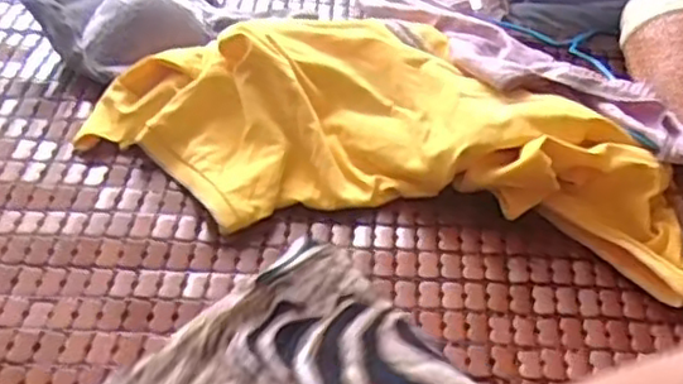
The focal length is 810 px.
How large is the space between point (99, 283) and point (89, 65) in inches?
9.80

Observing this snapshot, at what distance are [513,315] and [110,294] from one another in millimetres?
299

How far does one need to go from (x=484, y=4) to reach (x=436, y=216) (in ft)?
1.033

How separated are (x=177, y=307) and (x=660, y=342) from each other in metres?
0.360

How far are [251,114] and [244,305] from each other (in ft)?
0.674

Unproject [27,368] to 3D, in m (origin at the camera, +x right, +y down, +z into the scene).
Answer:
(-0.210, 0.118, 0.563)

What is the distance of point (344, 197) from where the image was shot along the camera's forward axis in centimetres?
67.9

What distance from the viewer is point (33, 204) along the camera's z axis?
26.54 inches

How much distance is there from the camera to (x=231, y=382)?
52.7 cm

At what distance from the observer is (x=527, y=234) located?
0.668 metres

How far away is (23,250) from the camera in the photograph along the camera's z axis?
0.640 metres

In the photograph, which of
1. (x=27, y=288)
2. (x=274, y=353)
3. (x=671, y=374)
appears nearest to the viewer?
(x=671, y=374)

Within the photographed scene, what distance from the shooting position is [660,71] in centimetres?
74.4

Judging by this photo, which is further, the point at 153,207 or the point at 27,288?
the point at 153,207

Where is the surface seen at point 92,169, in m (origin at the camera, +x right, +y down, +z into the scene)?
(-0.212, -0.019, 0.707)

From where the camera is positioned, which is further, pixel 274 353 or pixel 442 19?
pixel 442 19

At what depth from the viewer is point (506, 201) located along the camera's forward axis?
67.1 centimetres

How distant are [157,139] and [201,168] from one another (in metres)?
0.053

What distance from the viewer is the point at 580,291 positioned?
632mm

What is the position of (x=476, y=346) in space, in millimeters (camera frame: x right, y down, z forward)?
(98, 112, 587)

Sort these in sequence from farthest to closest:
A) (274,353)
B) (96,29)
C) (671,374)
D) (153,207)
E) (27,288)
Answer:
(96,29), (153,207), (27,288), (274,353), (671,374)

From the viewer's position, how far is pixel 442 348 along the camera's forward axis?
586 mm
